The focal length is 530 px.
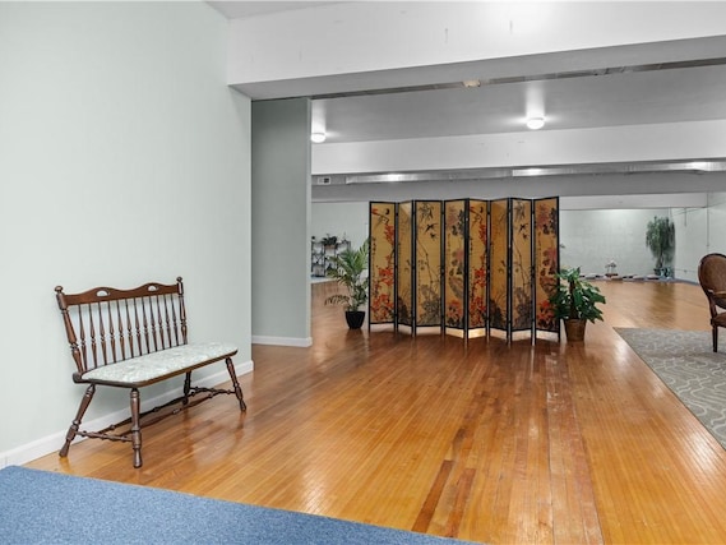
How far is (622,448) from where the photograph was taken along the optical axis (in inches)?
114

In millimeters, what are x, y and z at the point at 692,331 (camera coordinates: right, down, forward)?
(4444, 792, 6966)

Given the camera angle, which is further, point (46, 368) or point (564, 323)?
point (564, 323)

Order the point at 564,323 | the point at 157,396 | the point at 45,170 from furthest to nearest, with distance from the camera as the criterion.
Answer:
1. the point at 564,323
2. the point at 157,396
3. the point at 45,170

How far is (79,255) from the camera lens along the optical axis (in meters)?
3.09

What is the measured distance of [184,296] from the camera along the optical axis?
3.99 meters

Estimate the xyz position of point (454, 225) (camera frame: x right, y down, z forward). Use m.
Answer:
(1.22, -0.63, 6.94)

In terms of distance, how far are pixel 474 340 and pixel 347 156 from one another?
4.40 metres

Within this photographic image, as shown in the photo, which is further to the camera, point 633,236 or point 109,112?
point 633,236

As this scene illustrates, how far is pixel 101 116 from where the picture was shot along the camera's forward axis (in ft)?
10.6

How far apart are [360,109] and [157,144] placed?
395 centimetres

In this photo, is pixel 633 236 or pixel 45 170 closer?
pixel 45 170

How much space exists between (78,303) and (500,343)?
4.66m

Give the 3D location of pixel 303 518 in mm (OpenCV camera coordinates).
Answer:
(-246, 1014, 2172)

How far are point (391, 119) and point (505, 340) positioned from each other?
3.57 meters

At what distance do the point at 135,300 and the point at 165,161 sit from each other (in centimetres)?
101

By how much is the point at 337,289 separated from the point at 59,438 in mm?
11988

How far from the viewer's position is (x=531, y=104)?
6.68 meters

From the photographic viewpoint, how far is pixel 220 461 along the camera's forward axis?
2.79 m

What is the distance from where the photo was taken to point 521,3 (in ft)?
12.1

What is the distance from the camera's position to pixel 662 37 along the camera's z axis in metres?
3.41

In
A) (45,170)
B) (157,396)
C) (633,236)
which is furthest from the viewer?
(633,236)

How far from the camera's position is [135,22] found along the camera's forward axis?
3.49m
